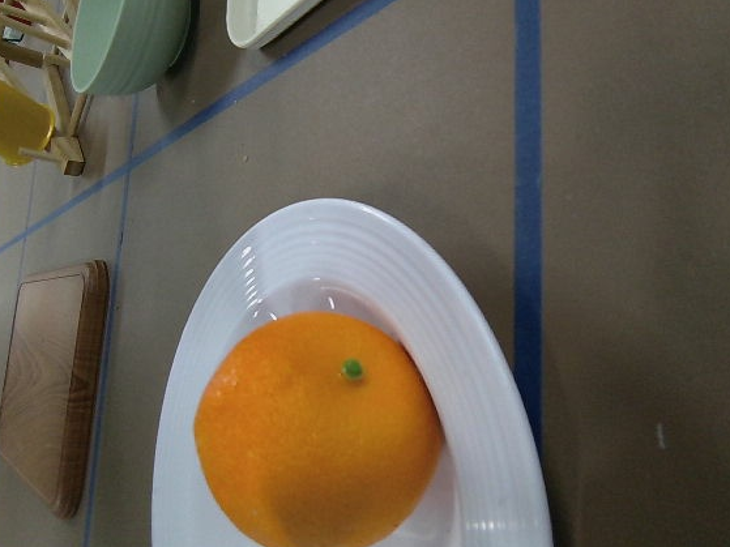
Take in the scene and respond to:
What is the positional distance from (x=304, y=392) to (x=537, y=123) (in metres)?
0.112

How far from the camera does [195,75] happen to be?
425 mm

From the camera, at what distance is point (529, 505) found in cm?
14.0

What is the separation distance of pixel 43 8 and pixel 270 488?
2.248 ft

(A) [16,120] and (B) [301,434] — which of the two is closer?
(B) [301,434]

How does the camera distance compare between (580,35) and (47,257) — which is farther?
(47,257)

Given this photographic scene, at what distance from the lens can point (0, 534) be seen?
27.23 inches

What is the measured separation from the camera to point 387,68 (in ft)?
0.845

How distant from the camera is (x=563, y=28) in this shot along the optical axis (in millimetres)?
191

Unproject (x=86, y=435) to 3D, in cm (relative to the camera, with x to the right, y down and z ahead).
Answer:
(-22.8, 13.3, 49.4)

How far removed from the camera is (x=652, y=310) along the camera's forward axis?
158 mm

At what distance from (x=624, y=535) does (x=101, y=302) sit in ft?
1.497

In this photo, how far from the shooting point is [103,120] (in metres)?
0.593

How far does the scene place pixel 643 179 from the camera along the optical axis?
0.164m

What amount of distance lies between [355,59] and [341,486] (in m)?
0.194

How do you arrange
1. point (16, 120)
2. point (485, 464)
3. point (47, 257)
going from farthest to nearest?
point (47, 257), point (16, 120), point (485, 464)

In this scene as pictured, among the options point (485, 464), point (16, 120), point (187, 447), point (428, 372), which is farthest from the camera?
point (16, 120)

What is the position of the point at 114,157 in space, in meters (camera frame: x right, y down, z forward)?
(-0.230, -0.107, 0.550)

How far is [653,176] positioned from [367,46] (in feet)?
0.503

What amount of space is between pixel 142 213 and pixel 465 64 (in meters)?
0.328

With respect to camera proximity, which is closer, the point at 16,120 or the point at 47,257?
the point at 16,120

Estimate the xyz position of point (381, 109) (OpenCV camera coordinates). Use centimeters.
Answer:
(0.7, -7.0, 25.6)

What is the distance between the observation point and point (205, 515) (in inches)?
10.80
